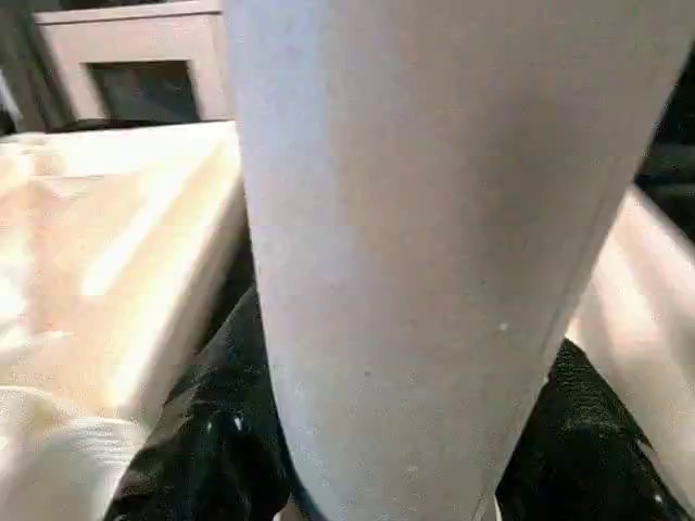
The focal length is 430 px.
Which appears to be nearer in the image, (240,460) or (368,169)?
(368,169)

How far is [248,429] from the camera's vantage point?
0.220 ft

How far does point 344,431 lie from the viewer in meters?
0.061

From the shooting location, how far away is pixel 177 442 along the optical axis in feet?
0.203

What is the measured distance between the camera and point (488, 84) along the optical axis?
38mm

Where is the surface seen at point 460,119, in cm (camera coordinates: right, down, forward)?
(1.0, -1.3, 3.9)

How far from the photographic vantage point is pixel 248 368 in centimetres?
7.3

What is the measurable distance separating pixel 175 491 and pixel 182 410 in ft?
0.039

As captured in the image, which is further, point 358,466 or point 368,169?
point 358,466

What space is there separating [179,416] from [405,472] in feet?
0.114

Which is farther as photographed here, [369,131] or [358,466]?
[358,466]

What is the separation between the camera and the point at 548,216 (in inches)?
1.76

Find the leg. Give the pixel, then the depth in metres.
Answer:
(434, 239), 0.045 metres

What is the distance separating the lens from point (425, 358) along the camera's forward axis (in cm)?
5.2

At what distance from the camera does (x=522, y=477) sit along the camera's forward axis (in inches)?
2.75

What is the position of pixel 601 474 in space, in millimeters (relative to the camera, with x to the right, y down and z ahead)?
(35, 30, 60)

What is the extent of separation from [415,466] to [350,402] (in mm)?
15
